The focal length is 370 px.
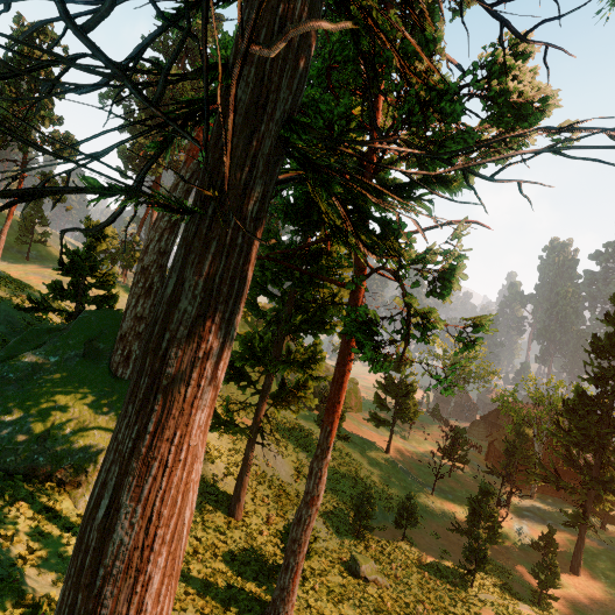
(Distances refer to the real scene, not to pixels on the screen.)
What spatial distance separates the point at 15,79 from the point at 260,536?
4145 cm

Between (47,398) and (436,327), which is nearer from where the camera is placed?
(436,327)

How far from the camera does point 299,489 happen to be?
27757 mm

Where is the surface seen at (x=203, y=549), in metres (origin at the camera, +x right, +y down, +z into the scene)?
(-4.50, 10.34, 15.82)

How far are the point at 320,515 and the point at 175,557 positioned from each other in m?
23.2

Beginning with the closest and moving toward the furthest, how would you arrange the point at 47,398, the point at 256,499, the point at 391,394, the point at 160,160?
the point at 47,398
the point at 256,499
the point at 391,394
the point at 160,160

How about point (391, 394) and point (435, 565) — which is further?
point (391, 394)

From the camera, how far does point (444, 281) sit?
1069 centimetres

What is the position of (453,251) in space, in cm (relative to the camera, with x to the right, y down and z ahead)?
(363, -142, 957)

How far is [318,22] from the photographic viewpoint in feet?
5.14

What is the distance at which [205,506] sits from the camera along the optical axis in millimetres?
18719

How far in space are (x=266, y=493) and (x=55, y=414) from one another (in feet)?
44.3

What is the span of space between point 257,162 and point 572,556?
43.4 m

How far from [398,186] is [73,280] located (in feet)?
70.5

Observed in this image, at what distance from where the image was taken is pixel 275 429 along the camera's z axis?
33177 millimetres

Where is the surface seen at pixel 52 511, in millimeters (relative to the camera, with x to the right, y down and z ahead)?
(-9377, 7511, 13223)

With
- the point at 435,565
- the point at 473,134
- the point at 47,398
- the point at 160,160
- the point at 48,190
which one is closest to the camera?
the point at 48,190

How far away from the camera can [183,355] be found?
546 centimetres

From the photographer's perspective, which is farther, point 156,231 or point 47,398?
point 156,231

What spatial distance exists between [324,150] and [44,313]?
1863 cm

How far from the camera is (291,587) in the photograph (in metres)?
13.7

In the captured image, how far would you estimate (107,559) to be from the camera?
5071 mm

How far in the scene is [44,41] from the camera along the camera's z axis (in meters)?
32.1
